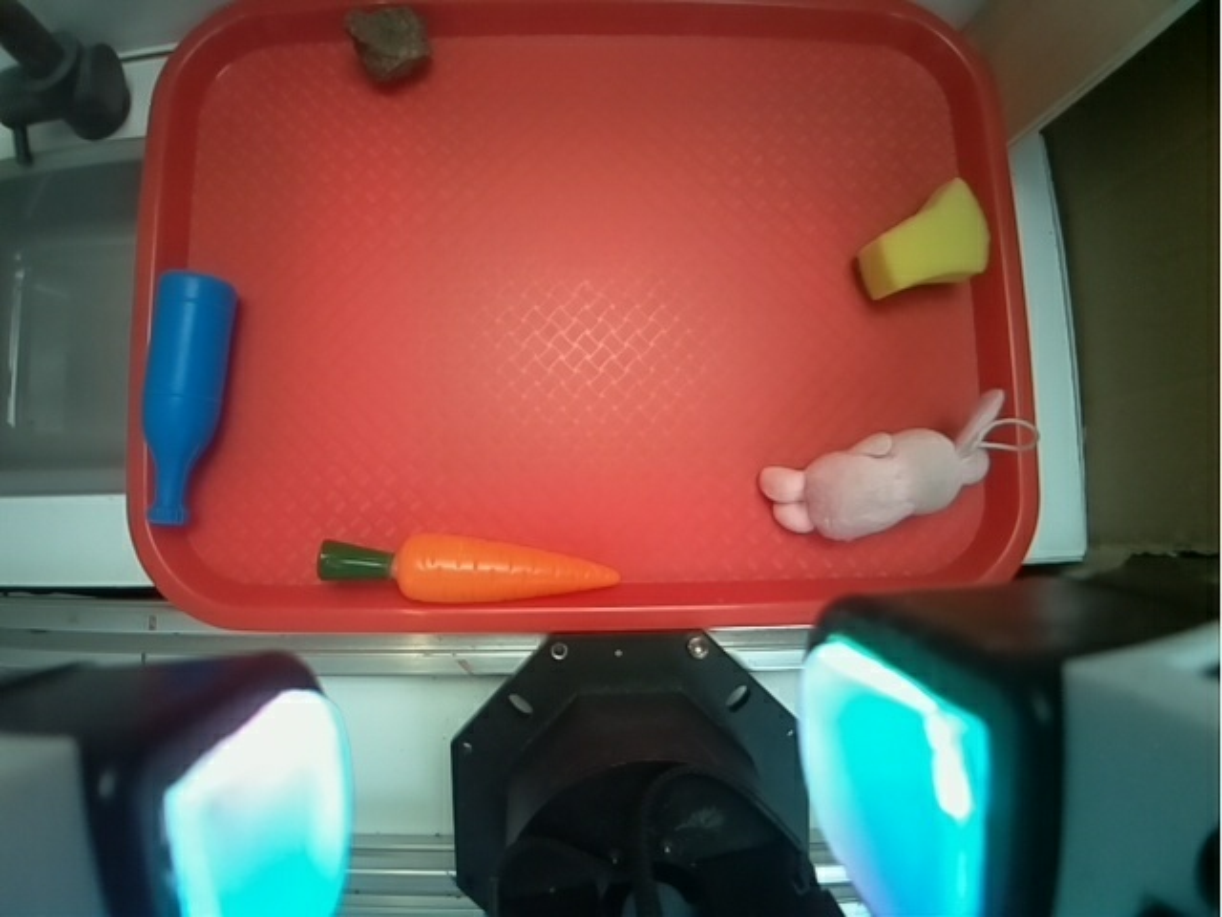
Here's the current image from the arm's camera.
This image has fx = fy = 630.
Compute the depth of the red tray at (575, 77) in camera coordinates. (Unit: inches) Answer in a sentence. In camera coordinates, the red tray at (575, 77) has a depth of 11.6 inches.
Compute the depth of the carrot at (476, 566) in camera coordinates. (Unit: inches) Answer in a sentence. In camera coordinates, the carrot at (476, 566) has a depth of 10.4 inches.
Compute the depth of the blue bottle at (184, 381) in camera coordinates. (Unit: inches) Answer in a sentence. In camera coordinates, the blue bottle at (184, 381) has a depth of 10.2 inches.
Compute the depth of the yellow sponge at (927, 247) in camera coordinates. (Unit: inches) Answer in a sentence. In camera coordinates, the yellow sponge at (927, 247) has a depth of 10.6 inches.
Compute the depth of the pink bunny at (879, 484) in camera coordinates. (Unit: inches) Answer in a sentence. In camera coordinates, the pink bunny at (879, 484) has a depth of 9.9 inches.
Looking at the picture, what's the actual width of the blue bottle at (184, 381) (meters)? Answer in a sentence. The true width of the blue bottle at (184, 381) is 0.031 meters.
